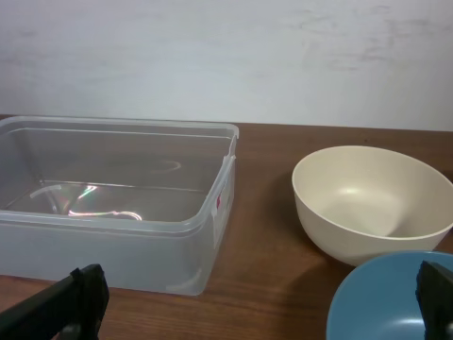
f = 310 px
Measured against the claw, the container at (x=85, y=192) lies left.
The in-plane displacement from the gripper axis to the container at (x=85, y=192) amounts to 239 mm left and 136 mm down.
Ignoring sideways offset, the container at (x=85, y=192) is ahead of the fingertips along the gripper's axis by 302 mm.
